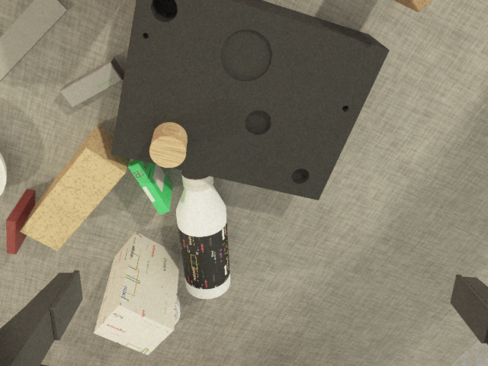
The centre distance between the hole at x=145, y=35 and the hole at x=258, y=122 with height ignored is 4.4 inches.
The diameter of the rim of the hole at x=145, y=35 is 0.2 inches.
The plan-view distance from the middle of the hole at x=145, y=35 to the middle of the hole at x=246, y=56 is 3.0 inches.
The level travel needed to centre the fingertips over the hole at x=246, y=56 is 0.6 inches.
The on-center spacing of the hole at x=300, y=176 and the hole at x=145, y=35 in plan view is 7.0 inches.
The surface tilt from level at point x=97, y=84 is 0°.
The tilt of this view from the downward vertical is 33°.
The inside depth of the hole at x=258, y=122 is 0.3 inches.
